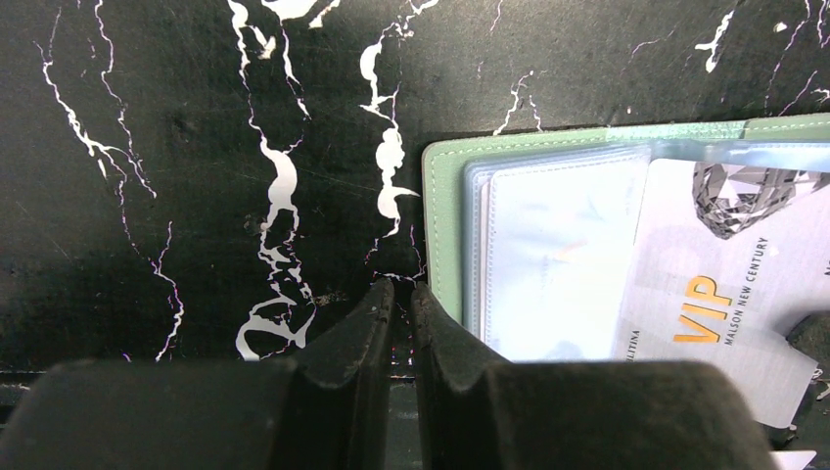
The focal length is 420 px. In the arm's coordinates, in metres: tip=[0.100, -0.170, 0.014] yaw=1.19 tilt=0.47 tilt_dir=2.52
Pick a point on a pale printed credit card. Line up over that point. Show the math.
Pale printed credit card: at (730, 273)
Spot straight below the gripper: (400, 288)
Gap right in the image ≈ 0.100 m
Gap up in the image ≈ 0.015 m
Image right, in the arm's axes = (cos(yaw), sin(yaw)) = (cos(1.19), sin(1.19)) = (0.372, 0.928)
Image up, in the arm's axes = (-sin(yaw), cos(yaw)) = (-0.928, 0.372)
Move = gap right · image right + gap up · image up = 0.100 · (0.372, 0.928) + 0.015 · (-0.928, 0.372) = (0.023, 0.098) m
Target = tip + move = (0.100, -0.170) + (0.023, 0.098) = (0.123, -0.072) m
Distance to move = √(0.023² + 0.098²) = 0.101 m
Lined up before moving (within 0.02 m)? 0.101 ≥ 0.02, so no
